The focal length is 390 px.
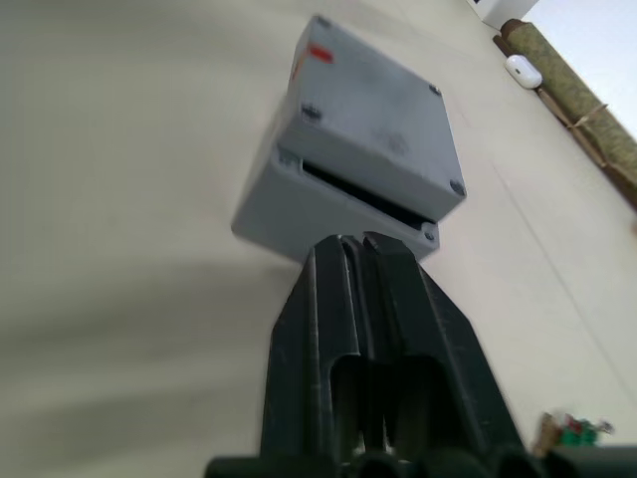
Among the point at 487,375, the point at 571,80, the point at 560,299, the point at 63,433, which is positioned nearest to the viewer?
the point at 487,375

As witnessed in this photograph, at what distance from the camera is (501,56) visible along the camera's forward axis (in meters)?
0.53

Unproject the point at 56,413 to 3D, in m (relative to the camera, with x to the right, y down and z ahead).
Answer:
(-0.058, 0.039, 0.084)

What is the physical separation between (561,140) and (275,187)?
45.2 cm

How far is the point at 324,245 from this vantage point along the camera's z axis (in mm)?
92

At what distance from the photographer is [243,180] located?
15.3cm

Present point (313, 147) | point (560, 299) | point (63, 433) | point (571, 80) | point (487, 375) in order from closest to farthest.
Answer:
point (487, 375) < point (63, 433) < point (313, 147) < point (560, 299) < point (571, 80)

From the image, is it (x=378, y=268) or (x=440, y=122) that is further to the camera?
(x=440, y=122)

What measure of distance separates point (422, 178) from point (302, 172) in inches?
1.58

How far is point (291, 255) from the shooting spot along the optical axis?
15.2cm

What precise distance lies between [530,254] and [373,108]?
6.78 inches

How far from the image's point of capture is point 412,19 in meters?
0.42

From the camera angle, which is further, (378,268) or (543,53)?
(543,53)

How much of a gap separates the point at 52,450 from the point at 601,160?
565 millimetres

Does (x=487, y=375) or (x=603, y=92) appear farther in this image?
(x=603, y=92)

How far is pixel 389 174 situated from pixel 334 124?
0.080ft

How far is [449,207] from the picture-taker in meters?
0.14

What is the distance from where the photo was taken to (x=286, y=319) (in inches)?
2.68

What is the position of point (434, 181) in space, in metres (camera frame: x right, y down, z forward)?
(0.039, -0.019, 0.131)

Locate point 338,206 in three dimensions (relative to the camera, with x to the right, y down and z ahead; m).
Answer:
(0.006, -0.010, 0.133)

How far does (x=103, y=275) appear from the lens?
10.6 centimetres

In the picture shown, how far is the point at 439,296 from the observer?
0.226 feet
